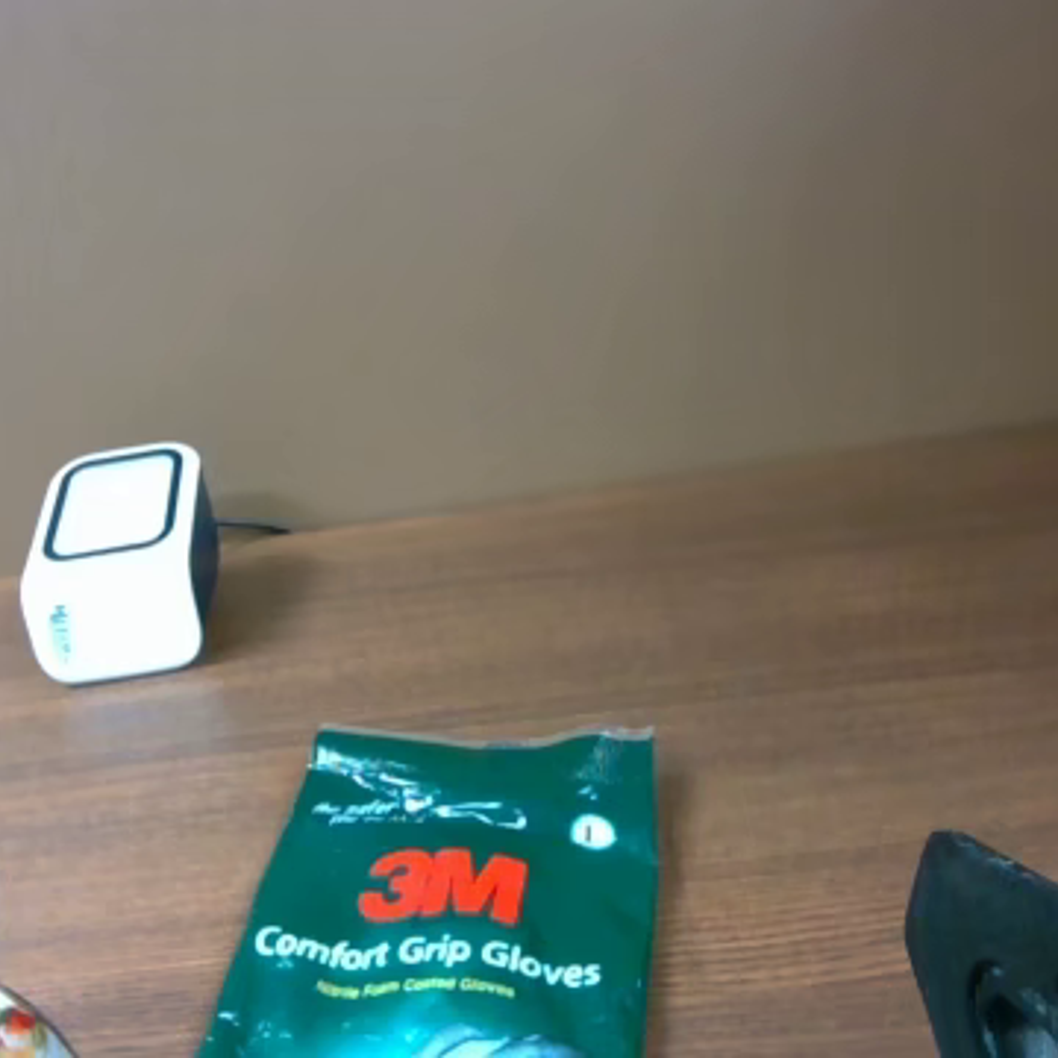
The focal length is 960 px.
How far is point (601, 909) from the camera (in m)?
0.31
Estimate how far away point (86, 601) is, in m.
0.48
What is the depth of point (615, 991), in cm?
27.9
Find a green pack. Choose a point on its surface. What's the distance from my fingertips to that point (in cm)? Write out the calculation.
Where the fingertips would meet: pixel (447, 876), depth ≈ 9.5 cm
Green pack: pixel (448, 938), depth ≈ 29.5 cm
Forward = object depth - fingertip depth = 29.5 - 9.5 = 20.0 cm
Right of the fingertips ≈ 0.0 cm
Down from the fingertips ≈ 9.3 cm
Straight-line distance = √(forward² + right² + down²) = √(20.0² + 0.0² + 9.3²) = 22.1 cm
